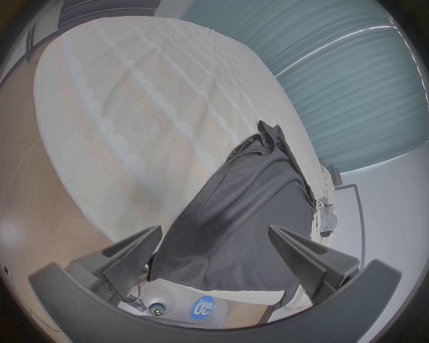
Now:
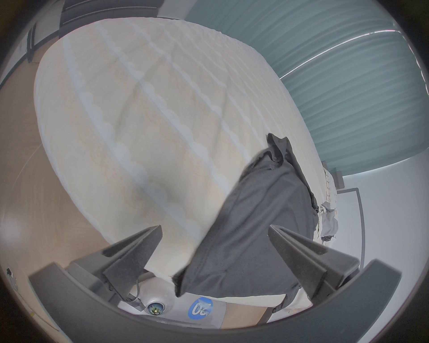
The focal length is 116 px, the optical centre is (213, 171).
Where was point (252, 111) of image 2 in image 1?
[241, 99]
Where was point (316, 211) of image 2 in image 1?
[314, 204]
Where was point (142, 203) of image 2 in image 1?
[121, 173]
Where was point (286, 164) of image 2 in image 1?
[278, 151]
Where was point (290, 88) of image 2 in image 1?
[286, 86]
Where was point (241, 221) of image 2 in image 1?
[228, 203]
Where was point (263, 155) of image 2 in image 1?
[252, 140]
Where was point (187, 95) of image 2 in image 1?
[174, 80]
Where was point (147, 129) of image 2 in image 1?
[132, 107]
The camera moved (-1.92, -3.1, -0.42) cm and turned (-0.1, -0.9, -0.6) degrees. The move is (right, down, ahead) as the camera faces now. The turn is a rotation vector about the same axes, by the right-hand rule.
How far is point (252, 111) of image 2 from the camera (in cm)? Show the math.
In image 1: (241, 99)
Lens distortion: too large to triangulate
Depth by eye: about 26.2 cm
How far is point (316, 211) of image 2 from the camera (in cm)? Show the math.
In image 1: (314, 204)
Lens distortion: too large to triangulate
Depth by eye: about 43.9 cm
